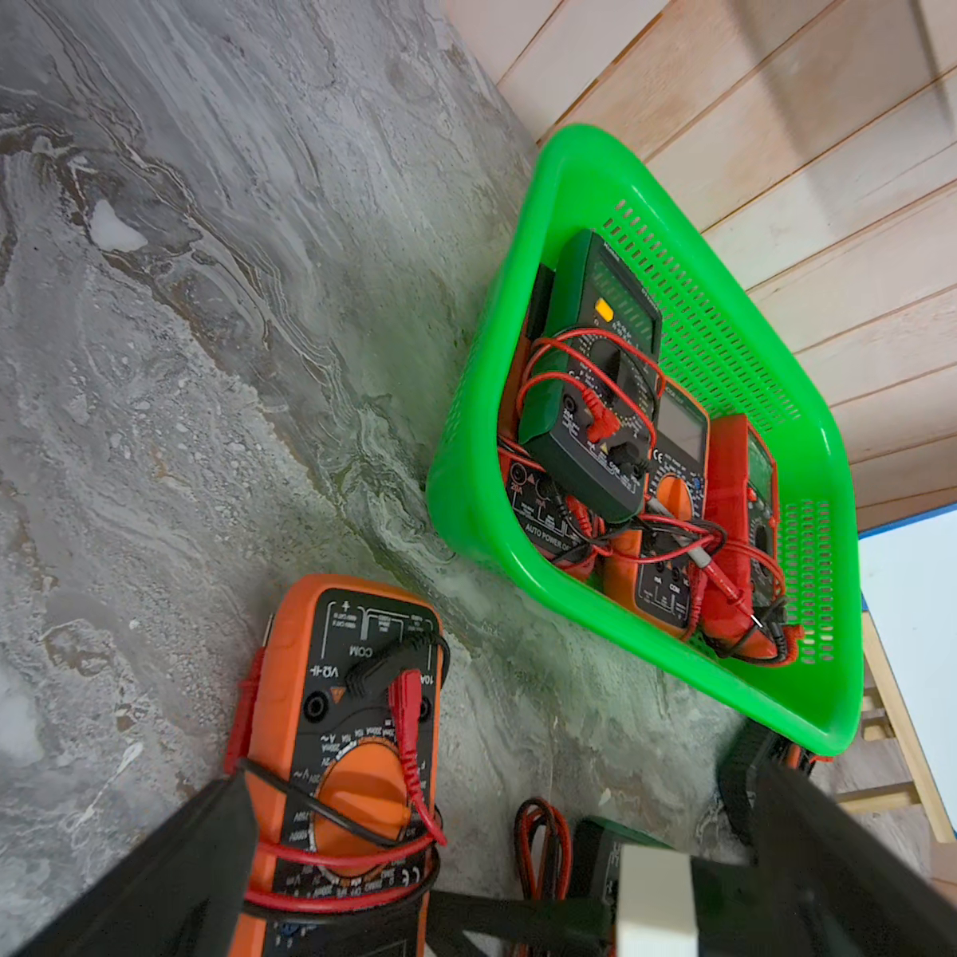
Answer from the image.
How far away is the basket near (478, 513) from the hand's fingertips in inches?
5 inches.
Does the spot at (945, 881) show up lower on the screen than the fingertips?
Yes.
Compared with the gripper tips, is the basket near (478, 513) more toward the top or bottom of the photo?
Top.
